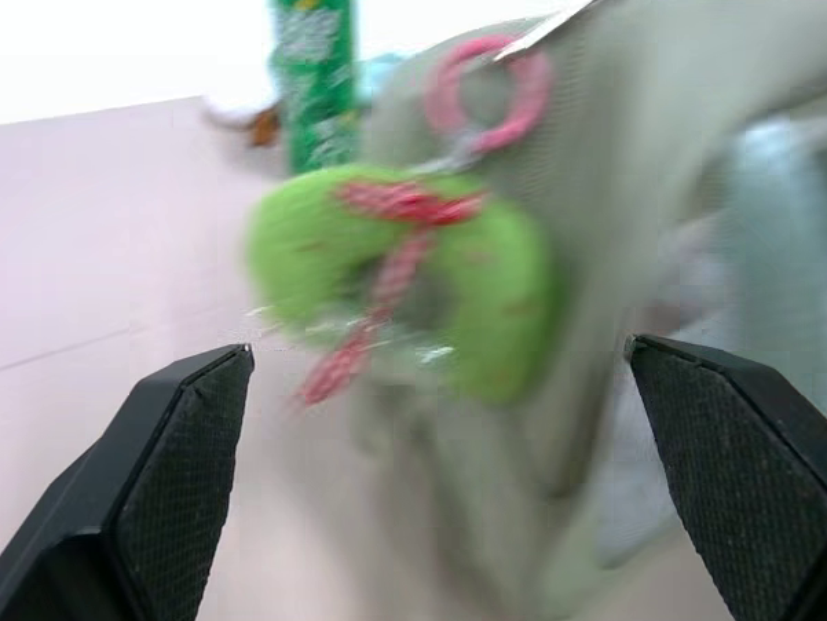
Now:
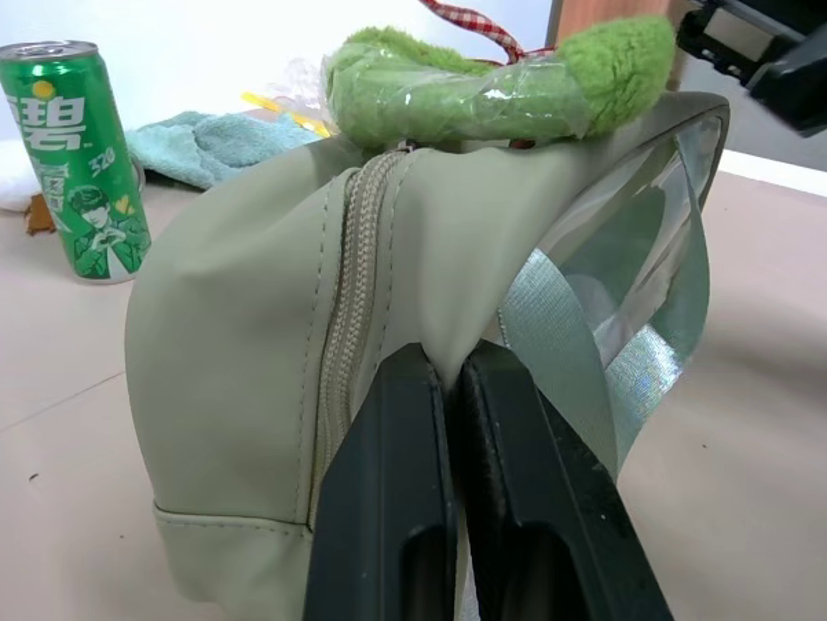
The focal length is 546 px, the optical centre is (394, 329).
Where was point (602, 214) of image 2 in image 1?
out of view
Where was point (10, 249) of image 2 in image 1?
[234, 157]
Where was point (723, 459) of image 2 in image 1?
out of view
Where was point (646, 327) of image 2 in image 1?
out of view
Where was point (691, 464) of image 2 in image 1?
out of view
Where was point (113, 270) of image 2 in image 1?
hidden
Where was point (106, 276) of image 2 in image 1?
hidden
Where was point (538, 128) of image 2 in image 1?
out of view
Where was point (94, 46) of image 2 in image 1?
out of view
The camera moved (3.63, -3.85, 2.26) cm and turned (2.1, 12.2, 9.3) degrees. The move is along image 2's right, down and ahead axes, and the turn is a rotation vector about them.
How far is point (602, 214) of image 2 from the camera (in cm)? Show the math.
In image 1: out of view, so can't triangulate
Depth by eye ≈ 14.6 cm
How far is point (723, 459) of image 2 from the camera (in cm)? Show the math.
In image 1: out of view, so can't triangulate
Depth by eye ≈ 24.8 cm
